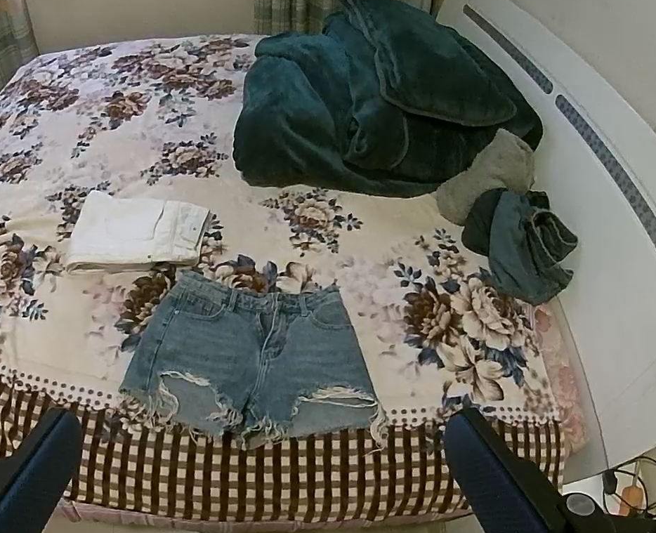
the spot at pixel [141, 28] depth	57 inches
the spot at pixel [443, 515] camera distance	23 inches
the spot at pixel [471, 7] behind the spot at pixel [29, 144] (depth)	11 inches
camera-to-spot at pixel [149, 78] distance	45 inches
